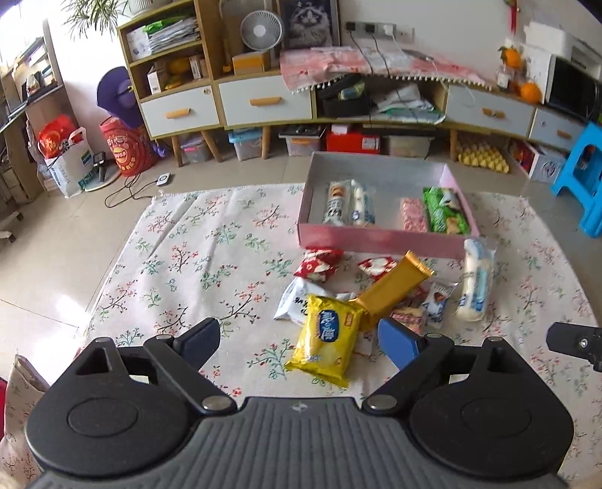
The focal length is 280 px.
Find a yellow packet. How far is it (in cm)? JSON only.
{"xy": [329, 333], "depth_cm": 26.5}
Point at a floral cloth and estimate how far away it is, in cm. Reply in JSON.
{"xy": [222, 253], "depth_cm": 38.8}
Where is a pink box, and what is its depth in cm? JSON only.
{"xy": [394, 177], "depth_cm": 47.5}
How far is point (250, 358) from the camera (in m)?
0.28
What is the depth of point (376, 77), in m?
0.95
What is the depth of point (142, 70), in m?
0.89
